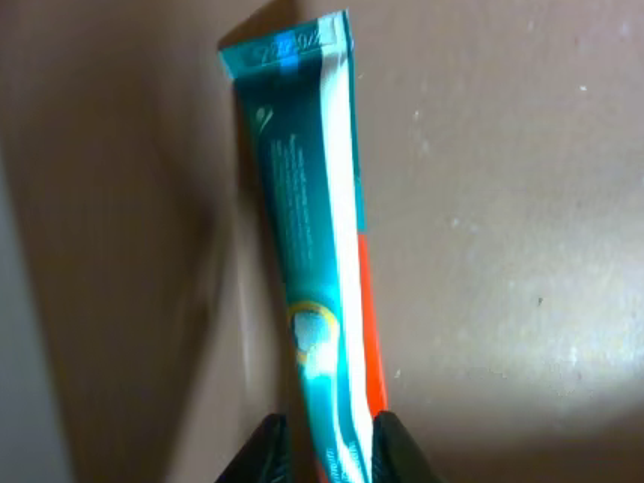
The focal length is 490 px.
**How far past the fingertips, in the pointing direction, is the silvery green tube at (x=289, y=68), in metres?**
0.009 m

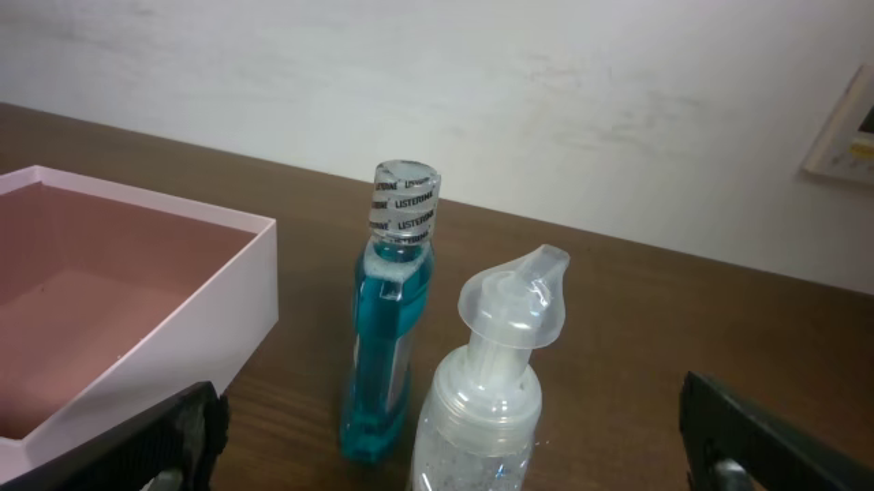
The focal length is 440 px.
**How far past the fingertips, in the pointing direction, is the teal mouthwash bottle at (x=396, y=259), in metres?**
0.116 m

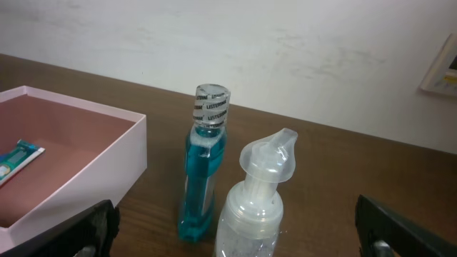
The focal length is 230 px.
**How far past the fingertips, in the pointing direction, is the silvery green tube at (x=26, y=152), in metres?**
0.207 m

